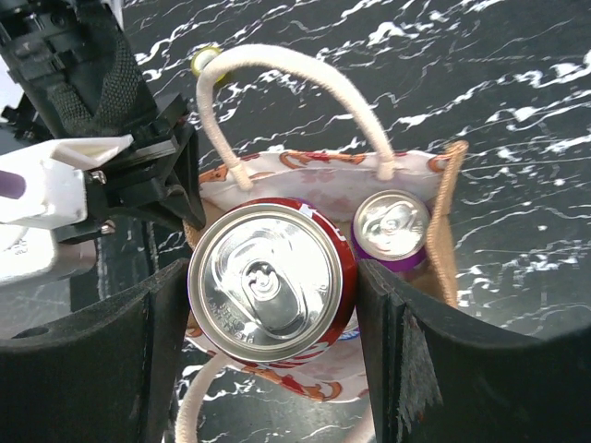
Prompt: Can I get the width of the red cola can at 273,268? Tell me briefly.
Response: The span of the red cola can at 273,268 from edge to edge is 5.8 centimeters.

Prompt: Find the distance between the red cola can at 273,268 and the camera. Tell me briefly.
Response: Along the camera's viewing axis, the red cola can at 273,268 is 12.3 centimeters out.

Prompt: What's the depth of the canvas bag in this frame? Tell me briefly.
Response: The distance from the camera to the canvas bag is 30.0 centimeters.

